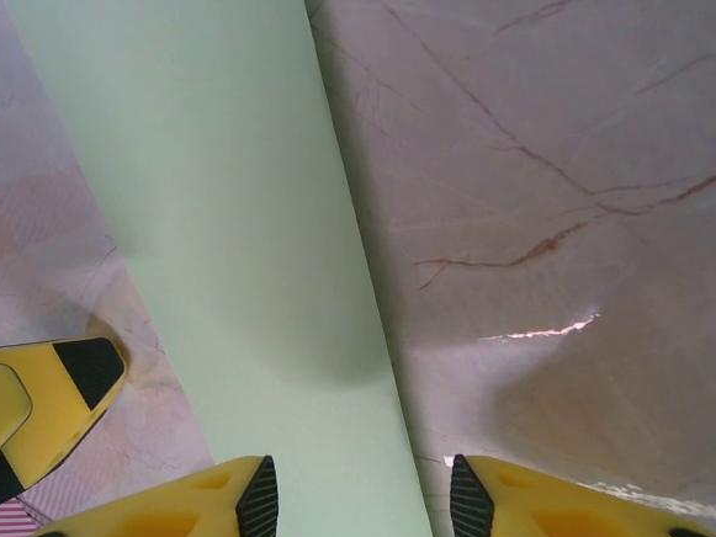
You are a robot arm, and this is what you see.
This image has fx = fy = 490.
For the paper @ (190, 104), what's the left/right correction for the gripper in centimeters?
left by 3.6 cm

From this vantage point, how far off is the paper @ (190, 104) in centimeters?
10.1 cm

